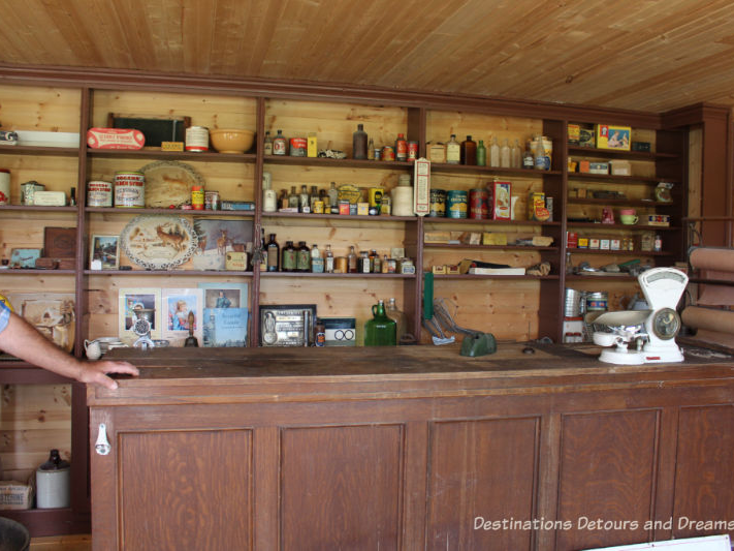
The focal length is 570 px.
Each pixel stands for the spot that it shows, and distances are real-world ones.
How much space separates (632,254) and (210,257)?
3.18m

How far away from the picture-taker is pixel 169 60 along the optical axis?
3408 millimetres

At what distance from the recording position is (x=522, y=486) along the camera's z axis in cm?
230

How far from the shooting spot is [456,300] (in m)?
4.37

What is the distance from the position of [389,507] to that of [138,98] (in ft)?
10.2

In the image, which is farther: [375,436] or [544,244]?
[544,244]

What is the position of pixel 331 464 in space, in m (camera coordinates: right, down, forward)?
(-0.13, 0.69, 2.11)

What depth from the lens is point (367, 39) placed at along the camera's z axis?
3.09m

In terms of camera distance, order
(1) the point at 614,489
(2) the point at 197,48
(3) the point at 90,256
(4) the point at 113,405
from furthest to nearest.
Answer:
(3) the point at 90,256
(2) the point at 197,48
(1) the point at 614,489
(4) the point at 113,405

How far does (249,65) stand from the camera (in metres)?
3.51

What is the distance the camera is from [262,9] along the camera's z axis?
2734mm

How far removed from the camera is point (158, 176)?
3852mm

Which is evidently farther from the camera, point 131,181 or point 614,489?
point 131,181

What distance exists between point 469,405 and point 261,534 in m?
0.90

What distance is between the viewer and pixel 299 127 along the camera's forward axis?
4.07 metres

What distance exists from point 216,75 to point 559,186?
2551 mm

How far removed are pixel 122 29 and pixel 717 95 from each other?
3889 millimetres

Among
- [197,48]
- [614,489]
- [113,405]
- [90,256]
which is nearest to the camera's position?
[113,405]

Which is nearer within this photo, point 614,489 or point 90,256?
point 614,489

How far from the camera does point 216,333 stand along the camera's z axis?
393 cm

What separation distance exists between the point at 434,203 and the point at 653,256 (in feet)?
6.42

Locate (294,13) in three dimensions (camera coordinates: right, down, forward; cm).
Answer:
(-35, -127, 279)

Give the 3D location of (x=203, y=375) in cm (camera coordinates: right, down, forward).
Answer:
(-58, 36, 203)
